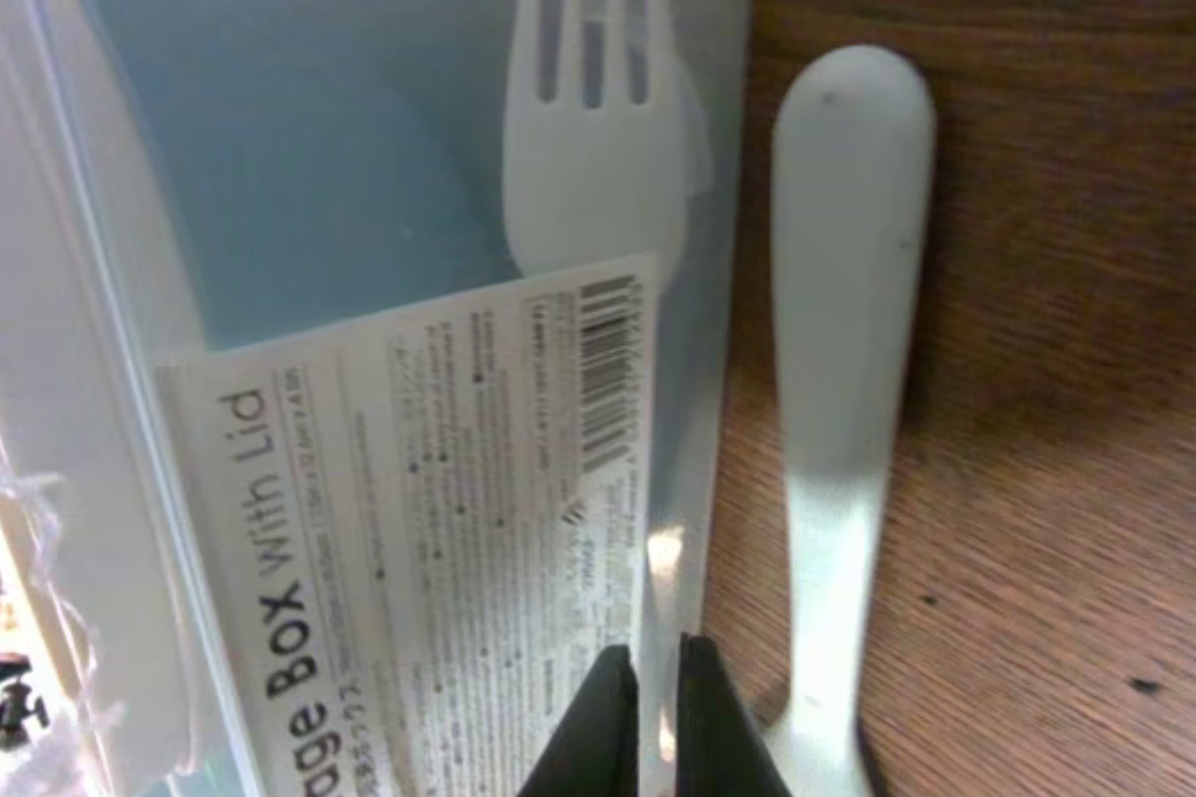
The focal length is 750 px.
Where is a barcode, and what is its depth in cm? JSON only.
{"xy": [610, 296], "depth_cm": 9.8}
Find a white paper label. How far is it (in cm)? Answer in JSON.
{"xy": [418, 438], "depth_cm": 8.1}
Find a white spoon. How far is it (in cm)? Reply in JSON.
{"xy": [855, 124], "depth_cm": 9.6}
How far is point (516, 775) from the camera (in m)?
0.106
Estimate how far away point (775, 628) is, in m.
0.136
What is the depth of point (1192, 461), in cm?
8.3
